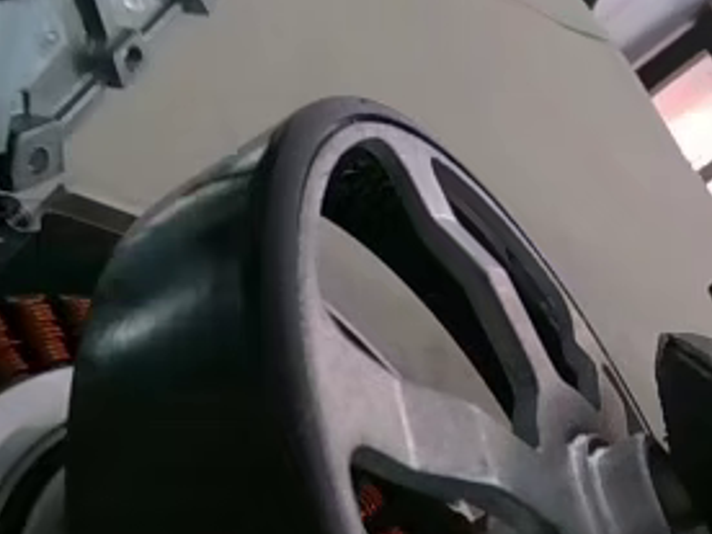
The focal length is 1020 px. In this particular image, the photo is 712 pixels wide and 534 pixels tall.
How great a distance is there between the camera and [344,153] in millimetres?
92

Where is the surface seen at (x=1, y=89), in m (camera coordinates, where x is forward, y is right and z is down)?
(0.094, -0.032, -0.016)

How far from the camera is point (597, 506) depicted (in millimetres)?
83

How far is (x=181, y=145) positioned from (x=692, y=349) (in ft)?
0.38

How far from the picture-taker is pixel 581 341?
0.331 ft

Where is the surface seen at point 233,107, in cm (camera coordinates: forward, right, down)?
(20.6, -2.4, -3.2)

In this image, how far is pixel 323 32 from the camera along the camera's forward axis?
268 millimetres

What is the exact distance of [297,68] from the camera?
24.2 centimetres

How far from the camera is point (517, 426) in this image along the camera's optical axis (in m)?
0.09

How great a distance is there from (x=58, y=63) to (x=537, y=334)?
5.4 cm

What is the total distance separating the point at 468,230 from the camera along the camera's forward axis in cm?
10.3

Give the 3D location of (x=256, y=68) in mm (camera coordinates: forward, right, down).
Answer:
(225, -21, -44)

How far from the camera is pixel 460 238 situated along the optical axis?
9.8 centimetres

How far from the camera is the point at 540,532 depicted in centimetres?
7.8
